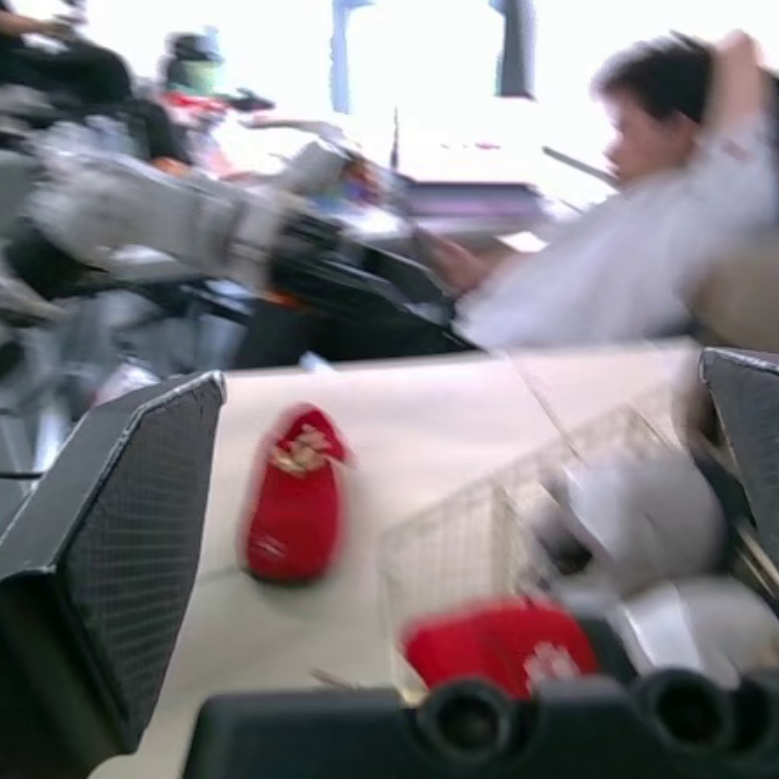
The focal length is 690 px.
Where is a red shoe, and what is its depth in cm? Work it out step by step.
Location: (291, 542)
Endpoints: (255, 487), (339, 503)
Size in pixels = √((339 - 255)² + (503 - 487)²) = 86 px
True size ≈ 6.3 cm
Distance = focal length · true size / size in pixels = 690 · 6.3 / 86 = 50.5 cm
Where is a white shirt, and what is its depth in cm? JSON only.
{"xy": [612, 276], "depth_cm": 103.0}
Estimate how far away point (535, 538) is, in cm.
29.3
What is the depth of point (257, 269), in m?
0.431
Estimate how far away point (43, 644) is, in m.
0.060
